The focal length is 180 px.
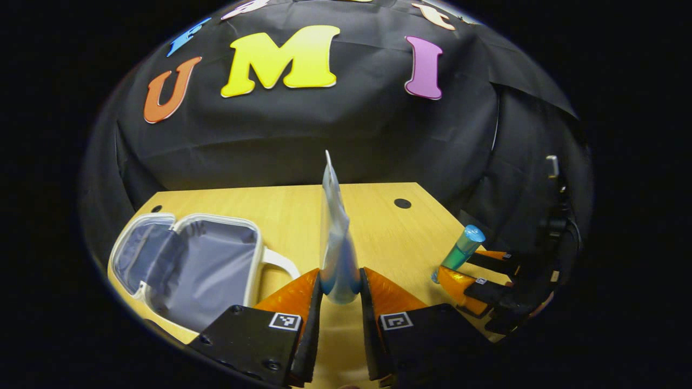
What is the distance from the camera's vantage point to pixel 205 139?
37.7cm

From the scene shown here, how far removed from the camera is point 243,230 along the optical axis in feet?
0.87

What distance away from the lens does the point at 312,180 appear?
535mm

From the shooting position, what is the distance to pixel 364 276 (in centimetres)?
12.1

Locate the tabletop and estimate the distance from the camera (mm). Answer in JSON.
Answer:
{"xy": [379, 227], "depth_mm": 380}

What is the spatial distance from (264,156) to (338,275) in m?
0.47

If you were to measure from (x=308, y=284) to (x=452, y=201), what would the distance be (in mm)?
787

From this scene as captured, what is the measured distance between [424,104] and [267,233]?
620 mm

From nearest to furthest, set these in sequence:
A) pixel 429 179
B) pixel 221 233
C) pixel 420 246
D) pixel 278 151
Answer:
pixel 221 233 → pixel 420 246 → pixel 278 151 → pixel 429 179

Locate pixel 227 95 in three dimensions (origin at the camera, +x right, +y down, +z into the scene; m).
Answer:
(-0.345, -0.338, 0.325)

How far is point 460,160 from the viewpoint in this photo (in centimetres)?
56.6

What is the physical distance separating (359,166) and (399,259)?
348 mm

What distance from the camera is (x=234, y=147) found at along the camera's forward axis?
1.374 ft

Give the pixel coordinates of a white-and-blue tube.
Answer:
(335, 237)

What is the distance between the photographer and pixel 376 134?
19.03 inches

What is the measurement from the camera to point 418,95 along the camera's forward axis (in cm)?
42.1

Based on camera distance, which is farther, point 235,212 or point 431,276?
point 235,212

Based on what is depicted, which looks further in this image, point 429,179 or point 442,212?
point 429,179

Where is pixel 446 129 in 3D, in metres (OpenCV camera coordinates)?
(0.367, -0.276, 0.496)
